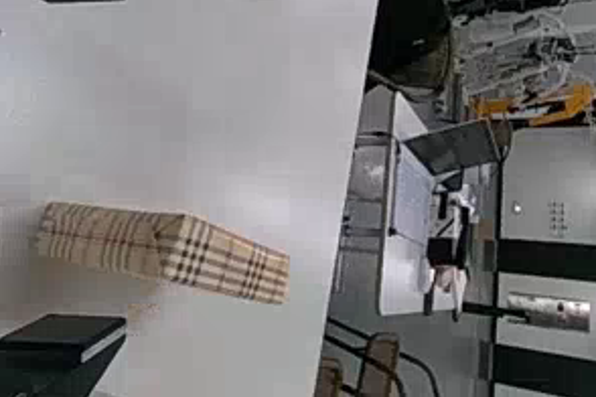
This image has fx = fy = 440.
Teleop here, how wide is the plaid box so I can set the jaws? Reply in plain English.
roughly 0.028 m

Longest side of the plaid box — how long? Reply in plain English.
About 0.144 m.

